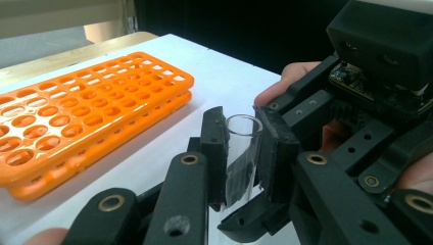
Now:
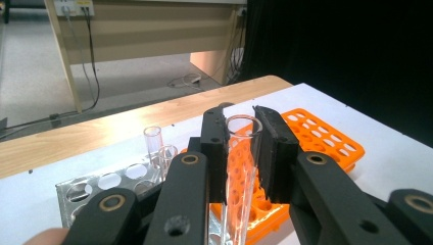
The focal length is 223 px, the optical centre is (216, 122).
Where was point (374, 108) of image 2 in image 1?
[261, 56]
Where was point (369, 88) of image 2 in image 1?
[254, 38]
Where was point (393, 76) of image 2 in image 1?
[269, 23]
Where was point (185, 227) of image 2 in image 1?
on the gripper
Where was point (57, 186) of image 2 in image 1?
out of view
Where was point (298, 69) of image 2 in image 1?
[194, 30]
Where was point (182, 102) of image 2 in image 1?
[14, 69]
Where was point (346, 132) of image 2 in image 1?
[201, 71]
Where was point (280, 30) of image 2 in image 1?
out of view
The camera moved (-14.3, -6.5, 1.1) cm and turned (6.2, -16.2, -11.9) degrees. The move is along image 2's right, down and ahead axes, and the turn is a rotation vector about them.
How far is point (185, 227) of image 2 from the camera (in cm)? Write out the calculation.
Match in image 1: it moves with the camera, so can't triangulate
Estimated depth: about 5.0 cm
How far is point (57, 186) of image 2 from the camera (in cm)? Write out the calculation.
Match in image 1: out of view, so can't triangulate
Estimated depth: about 18.3 cm
